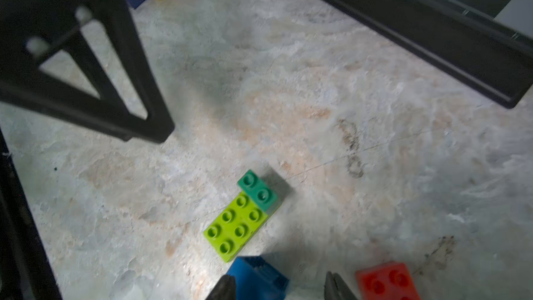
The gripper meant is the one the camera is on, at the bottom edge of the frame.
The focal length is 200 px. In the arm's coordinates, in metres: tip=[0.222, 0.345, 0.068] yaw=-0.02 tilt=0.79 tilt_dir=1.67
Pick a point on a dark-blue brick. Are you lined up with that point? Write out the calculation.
Dark-blue brick: pixel (258, 291)
Going straight down, the gripper lands at: (285, 269)
Offset right in the picture ≈ -0.013 m
Offset up in the picture ≈ -0.007 m
Picture right, in the arm's axes = (cos(yaw), sin(yaw)) = (cos(-0.02), sin(-0.02)) = (1.000, -0.020)
Picture up, in the arm's axes = (-sin(yaw), cos(yaw)) = (0.020, 1.000)
Move = offset right × picture right + offset up × picture up = -0.013 × (1.000, -0.020) + (-0.007) × (0.020, 1.000) = (-0.013, -0.007) m
Target = tip + move = (0.222, 0.345) + (-0.013, -0.007) = (0.209, 0.338) m
Length of the move = √((-0.013)² + (-0.007)²) = 0.015 m
Lined up (within 0.02 m)? 0.015 < 0.02, so yes
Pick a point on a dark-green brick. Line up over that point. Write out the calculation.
Dark-green brick: pixel (258, 188)
Going straight down, the gripper lands at: (285, 269)
Offset right in the picture ≈ -0.018 m
Offset up in the picture ≈ 0.054 m
Picture right, in the arm's axes = (cos(yaw), sin(yaw)) = (cos(-0.02), sin(-0.02)) = (1.000, -0.020)
Picture up, in the arm's axes = (-sin(yaw), cos(yaw)) = (0.020, 1.000)
Move = offset right × picture right + offset up × picture up = -0.018 × (1.000, -0.020) + 0.054 × (0.020, 1.000) = (-0.017, 0.054) m
Target = tip + move = (0.222, 0.345) + (-0.017, 0.054) = (0.205, 0.399) m
Length of the move = √((-0.017)² + 0.054²) = 0.057 m
Lined up before moving (within 0.02 m)? 0.057 ≥ 0.02, so no
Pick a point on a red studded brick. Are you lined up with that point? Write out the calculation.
Red studded brick: pixel (393, 299)
Going straight down, the gripper lands at: (285, 269)
Offset right in the picture ≈ 0.070 m
Offset up in the picture ≈ -0.014 m
Picture right, in the arm's axes = (cos(yaw), sin(yaw)) = (cos(-0.02), sin(-0.02)) = (1.000, -0.020)
Picture up, in the arm's axes = (-sin(yaw), cos(yaw)) = (0.020, 1.000)
Move = offset right × picture right + offset up × picture up = 0.070 × (1.000, -0.020) + (-0.014) × (0.020, 1.000) = (0.070, -0.015) m
Target = tip + move = (0.222, 0.345) + (0.070, -0.015) = (0.292, 0.330) m
Length of the move = √(0.070² + (-0.015)²) = 0.072 m
Lined up (within 0.02 m)? 0.072 ≥ 0.02, so no
